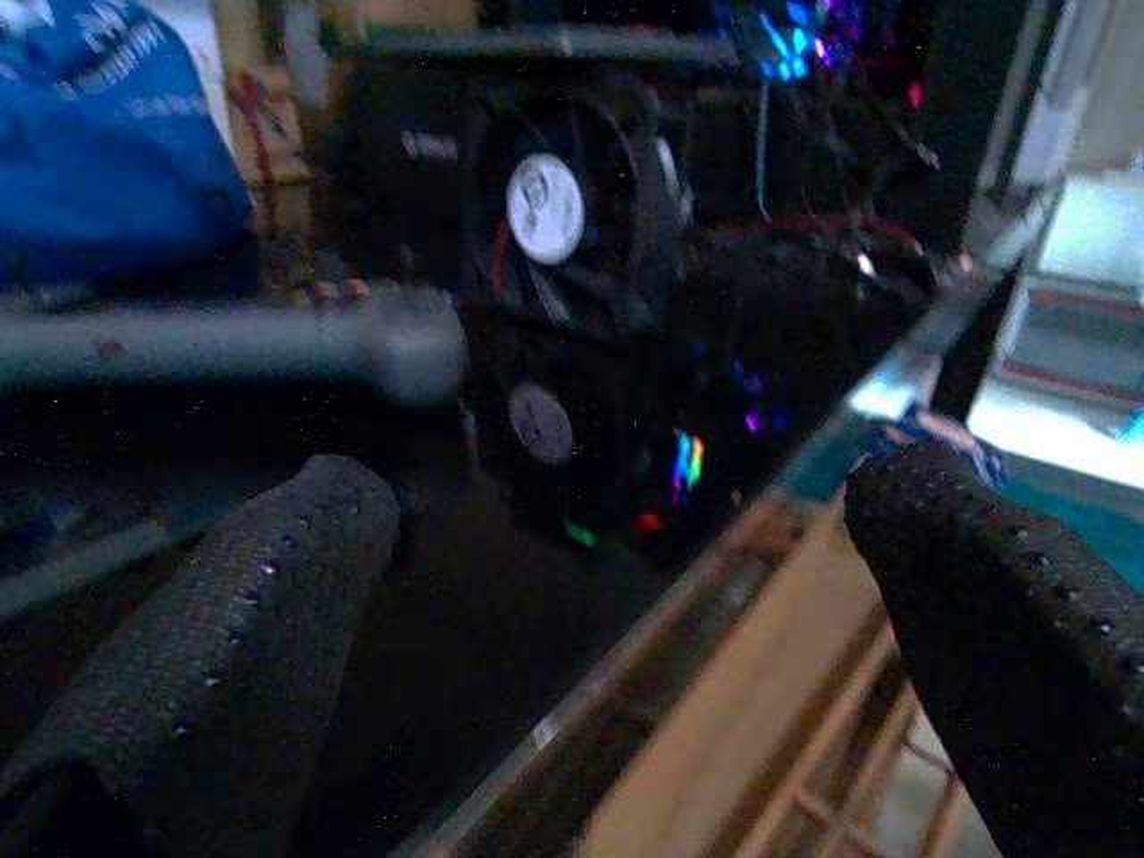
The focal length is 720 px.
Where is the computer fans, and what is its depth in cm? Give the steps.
Pixel: (546, 206)
Edges: (579, 90), (579, 331)
Size in the image = 331 − 90 = 241 px
True size ≈ 12.1 cm
Depth = focal length × true size ÷ size in the image = 720 × 12.1 ÷ 241 = 36.1 cm
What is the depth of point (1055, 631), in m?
0.063
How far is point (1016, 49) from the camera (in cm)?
49.8
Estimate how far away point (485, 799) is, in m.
0.158
